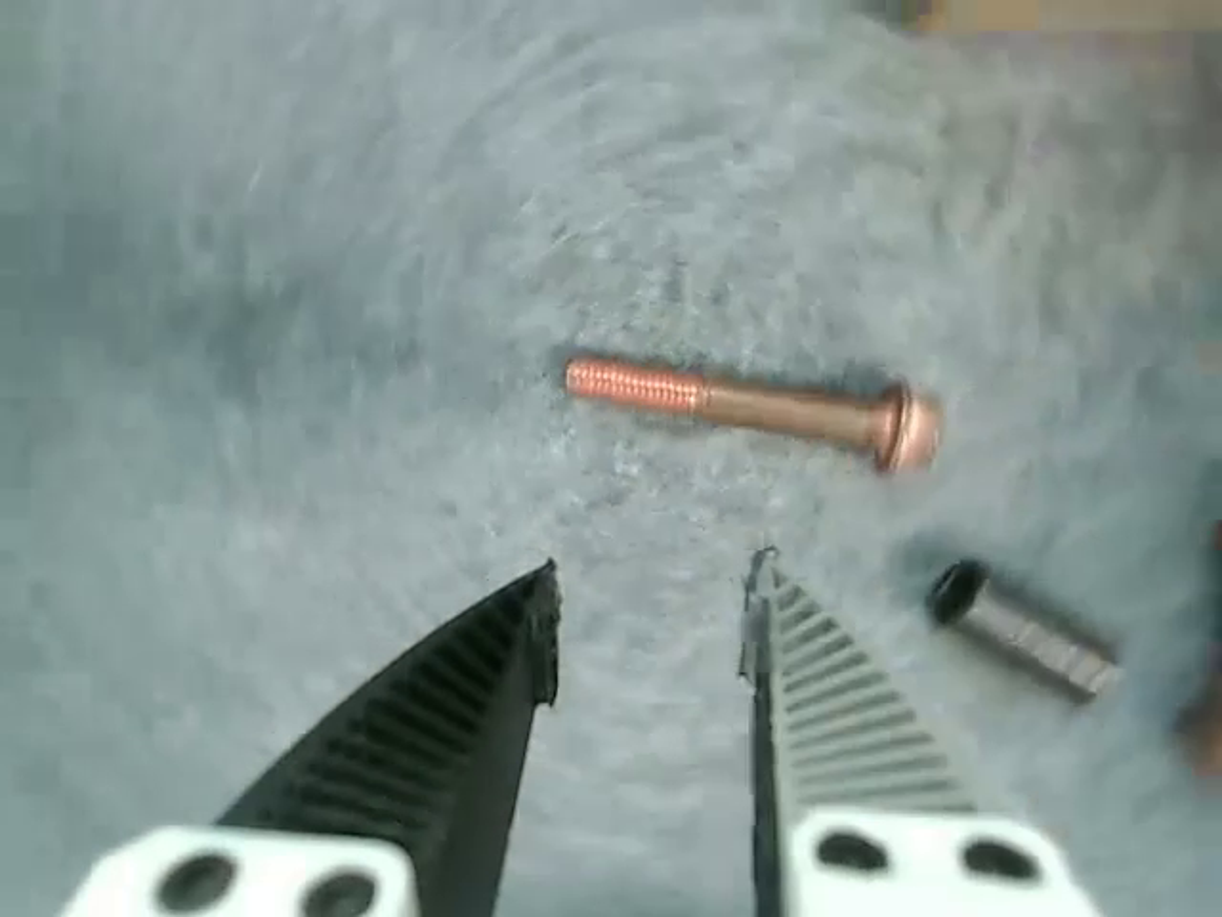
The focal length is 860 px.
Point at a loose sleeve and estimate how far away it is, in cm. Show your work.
Position in the image: (1022, 627)
Edge pixels: (1008, 662), (1041, 604)
Span in pixels = √((1041 − 1008)² + (662 − 604)²) = 67 px
Physical span ≈ 1.4 cm
Depth = focal length × physical span ÷ span in pixels = 860 × 1.4 ÷ 67 = 18.0 cm
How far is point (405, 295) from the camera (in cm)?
18.4
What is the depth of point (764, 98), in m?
0.17
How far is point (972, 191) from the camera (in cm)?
17.0
